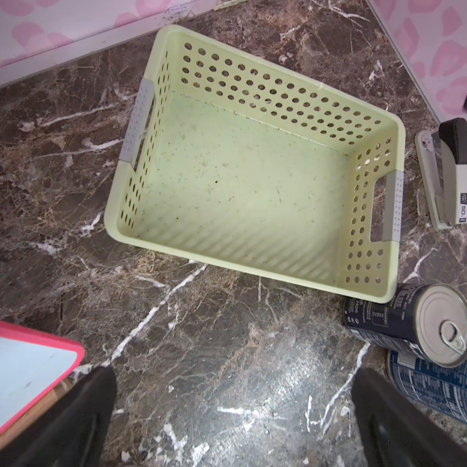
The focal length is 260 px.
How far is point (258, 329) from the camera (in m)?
0.32
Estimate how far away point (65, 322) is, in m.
0.27
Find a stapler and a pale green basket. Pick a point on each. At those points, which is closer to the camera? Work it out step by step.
Stapler: at (445, 144), depth ≈ 38.9 cm
Pale green basket: at (253, 164), depth ≈ 35.0 cm
Comparison: 35.0 < 38.9
Answer: pale green basket
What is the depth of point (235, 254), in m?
0.32
